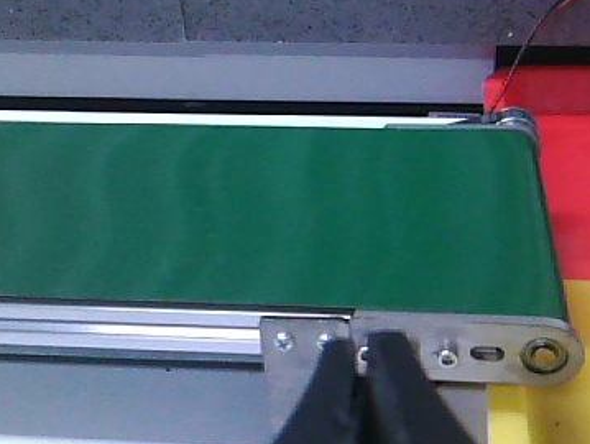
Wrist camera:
Depth-wise, the flat green belt at (183, 214) or the surface at (460, 434): which comes first?
a. the flat green belt at (183, 214)
b. the surface at (460, 434)
b
Depth-wise, the silver metal rail at (50, 329) or the surface at (505, 43): which comes first?
a. the silver metal rail at (50, 329)
b. the surface at (505, 43)
a
Depth-wise, the surface at (106, 20) or the surface at (234, 382): which comes first?
a. the surface at (106, 20)
b. the surface at (234, 382)
b
